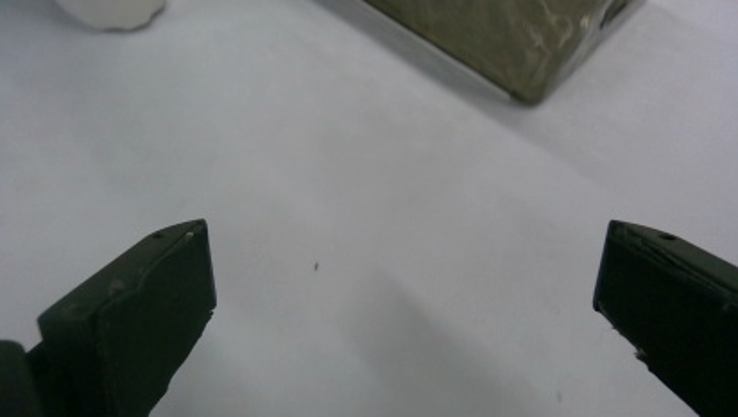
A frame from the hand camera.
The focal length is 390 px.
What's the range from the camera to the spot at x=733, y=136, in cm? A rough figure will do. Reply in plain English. The camera sees the spot at x=733, y=136 at a depth of 20cm.
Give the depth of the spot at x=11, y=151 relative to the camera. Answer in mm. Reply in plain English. Along the camera's viewing axis, the spot at x=11, y=151 is 172mm out.
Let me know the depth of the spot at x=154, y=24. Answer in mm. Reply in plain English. Seen from the camera, the spot at x=154, y=24 lies at a depth of 217mm.
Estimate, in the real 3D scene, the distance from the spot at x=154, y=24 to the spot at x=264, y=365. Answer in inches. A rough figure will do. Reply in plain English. Going straight from the spot at x=154, y=24 to the spot at x=264, y=365 covers 8in.
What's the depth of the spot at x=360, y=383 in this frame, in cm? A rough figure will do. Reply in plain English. Relative to the camera, the spot at x=360, y=383 sits at a depth of 14cm.
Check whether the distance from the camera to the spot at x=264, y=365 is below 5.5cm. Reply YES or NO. NO
